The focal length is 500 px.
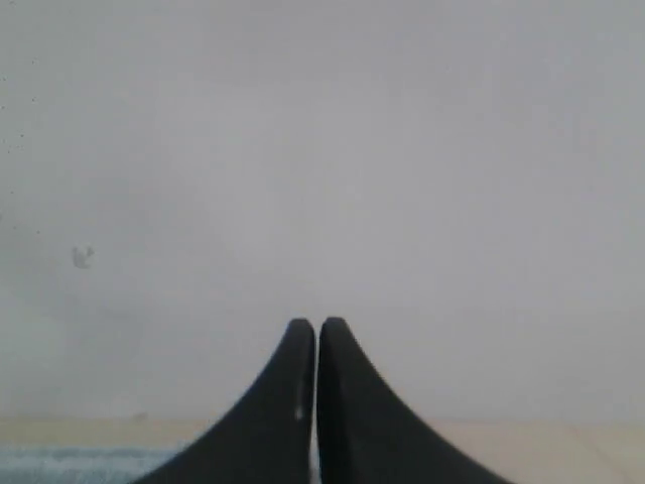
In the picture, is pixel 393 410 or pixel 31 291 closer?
pixel 393 410

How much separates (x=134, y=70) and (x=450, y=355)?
54.0cm

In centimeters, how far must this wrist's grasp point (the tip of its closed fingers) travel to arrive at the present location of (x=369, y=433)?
5.0

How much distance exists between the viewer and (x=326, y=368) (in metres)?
0.095

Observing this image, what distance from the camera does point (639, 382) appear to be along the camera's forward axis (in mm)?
675

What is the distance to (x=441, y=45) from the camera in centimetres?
59.3

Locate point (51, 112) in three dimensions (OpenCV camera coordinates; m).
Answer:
(-0.325, -0.131, 0.605)

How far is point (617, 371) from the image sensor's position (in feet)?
2.206

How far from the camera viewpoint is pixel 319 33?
0.589 metres

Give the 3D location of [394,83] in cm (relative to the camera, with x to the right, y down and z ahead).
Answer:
(8.8, -16.6, 60.0)

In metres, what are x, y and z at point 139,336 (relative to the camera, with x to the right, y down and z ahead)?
(-0.241, 0.153, 0.663)

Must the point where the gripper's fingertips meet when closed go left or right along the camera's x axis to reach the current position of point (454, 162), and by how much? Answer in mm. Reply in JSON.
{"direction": "right", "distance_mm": 166}

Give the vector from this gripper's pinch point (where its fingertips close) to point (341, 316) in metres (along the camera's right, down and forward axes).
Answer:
(0.027, 0.095, 0.538)

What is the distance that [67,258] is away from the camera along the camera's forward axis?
2.101ft

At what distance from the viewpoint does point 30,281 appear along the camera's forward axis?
0.645 metres

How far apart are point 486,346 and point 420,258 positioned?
15.1cm

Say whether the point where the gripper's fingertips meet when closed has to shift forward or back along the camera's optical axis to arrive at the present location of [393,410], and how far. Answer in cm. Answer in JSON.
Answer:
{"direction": "back", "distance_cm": 4.3}

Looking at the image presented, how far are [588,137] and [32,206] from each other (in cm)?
69.2

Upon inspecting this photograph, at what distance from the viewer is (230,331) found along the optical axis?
2.174ft

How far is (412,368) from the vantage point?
673 mm

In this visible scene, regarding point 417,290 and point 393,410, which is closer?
point 393,410

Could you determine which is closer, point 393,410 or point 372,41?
point 393,410

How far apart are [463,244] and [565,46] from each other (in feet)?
0.866

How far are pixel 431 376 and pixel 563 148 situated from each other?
1.114ft

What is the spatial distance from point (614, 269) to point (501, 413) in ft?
0.797
